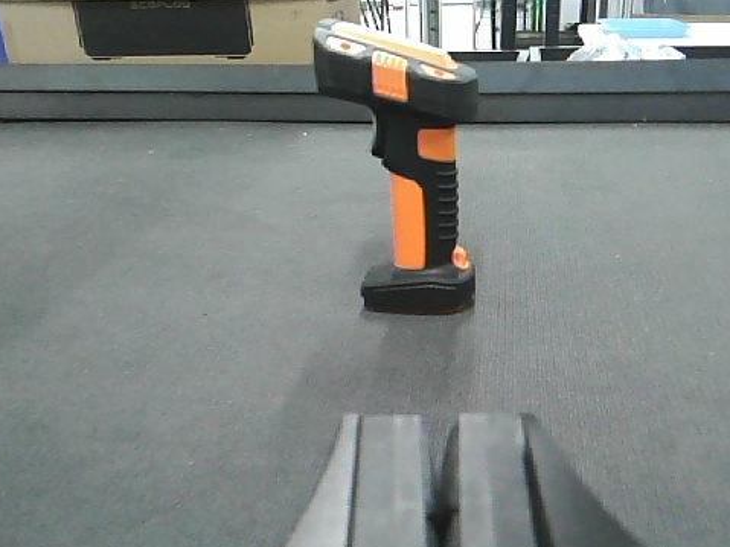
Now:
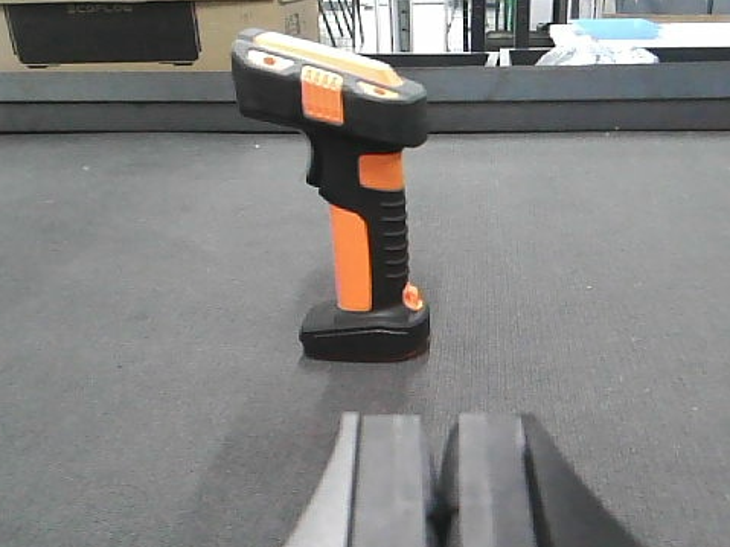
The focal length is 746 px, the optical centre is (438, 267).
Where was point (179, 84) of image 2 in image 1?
[233, 76]
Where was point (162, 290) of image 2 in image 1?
[234, 254]
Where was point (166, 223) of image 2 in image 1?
[230, 199]
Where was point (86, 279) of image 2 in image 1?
[165, 245]
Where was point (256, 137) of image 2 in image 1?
[304, 126]
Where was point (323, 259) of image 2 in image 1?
[376, 230]
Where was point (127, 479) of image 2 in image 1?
[224, 398]
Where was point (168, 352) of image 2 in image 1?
[245, 304]
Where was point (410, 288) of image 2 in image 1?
[459, 250]
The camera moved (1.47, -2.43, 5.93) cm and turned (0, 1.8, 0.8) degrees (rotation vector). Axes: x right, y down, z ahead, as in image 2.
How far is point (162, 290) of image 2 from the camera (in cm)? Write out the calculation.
Same point in image 1: (234, 254)
Lens distortion: small
With the camera's turn undone = (234, 254) rotated by (0, -1.8, -0.8) degrees = (208, 257)
Parallax in x = 208 - 162 = 46 px
Pixels from centre = 208 - 438 = -230 px
Depth = (focal length * move right - pixels from centre * move ahead) / parallax = (746 * 1.47 - (-230) * 5.93) / 46 = (1096.62 - (-1363.9)) / 46 = 2460.52 / 46 = 53.5 cm
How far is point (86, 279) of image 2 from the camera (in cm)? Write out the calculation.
Same point in image 1: (165, 245)
Lens distortion: small
With the camera's turn undone = (165, 245) rotated by (0, -1.8, -0.8) degrees = (138, 249)
Parallax in x = 138 - 86 = 52 px
Pixels from centre = 138 - 438 = -300 px
Depth = (focal length * move right - pixels from centre * move ahead) / parallax = (746 * 1.47 - (-300) * 5.93) / 52 = (1096.62 - (-1779)) / 52 = 2875.62 / 52 = 55.3 cm
